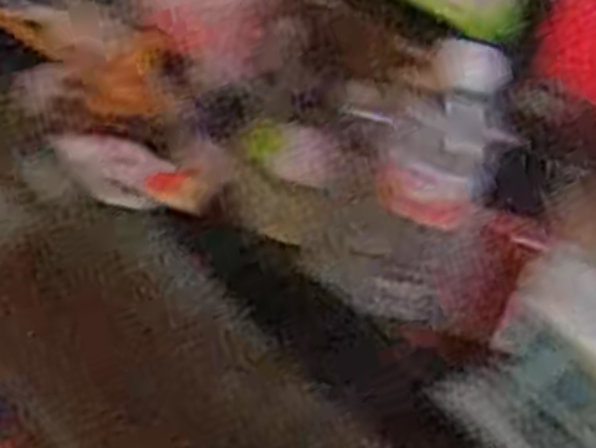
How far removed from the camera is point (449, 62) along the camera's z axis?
2.428ft

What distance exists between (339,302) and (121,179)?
20.1 centimetres

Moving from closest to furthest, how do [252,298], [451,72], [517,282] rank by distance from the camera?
[451,72] < [517,282] < [252,298]

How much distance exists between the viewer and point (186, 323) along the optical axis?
3.051ft

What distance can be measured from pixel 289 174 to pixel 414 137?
147 mm

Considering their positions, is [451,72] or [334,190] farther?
[334,190]

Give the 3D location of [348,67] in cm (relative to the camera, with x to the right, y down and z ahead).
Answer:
(3.8, -11.9, 88.0)

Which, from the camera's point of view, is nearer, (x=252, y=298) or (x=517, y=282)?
(x=517, y=282)

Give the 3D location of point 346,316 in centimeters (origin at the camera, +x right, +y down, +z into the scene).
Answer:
(3.6, 6.9, 86.4)

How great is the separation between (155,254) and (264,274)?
9.4 cm

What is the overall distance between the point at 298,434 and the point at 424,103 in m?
0.304

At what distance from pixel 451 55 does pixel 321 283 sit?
0.215 meters

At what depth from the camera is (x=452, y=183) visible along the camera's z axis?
775mm

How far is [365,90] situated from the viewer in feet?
2.850

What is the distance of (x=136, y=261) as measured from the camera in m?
0.926

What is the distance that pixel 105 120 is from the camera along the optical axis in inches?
36.61

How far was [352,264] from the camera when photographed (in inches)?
33.68

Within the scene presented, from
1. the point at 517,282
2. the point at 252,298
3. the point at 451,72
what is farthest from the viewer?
the point at 252,298

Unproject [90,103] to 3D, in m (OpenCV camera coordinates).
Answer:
(-0.170, -0.098, 0.935)

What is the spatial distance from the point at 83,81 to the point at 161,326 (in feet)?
0.692

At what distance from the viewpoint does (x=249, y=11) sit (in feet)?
3.040

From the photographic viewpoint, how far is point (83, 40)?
956 millimetres

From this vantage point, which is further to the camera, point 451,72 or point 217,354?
point 217,354
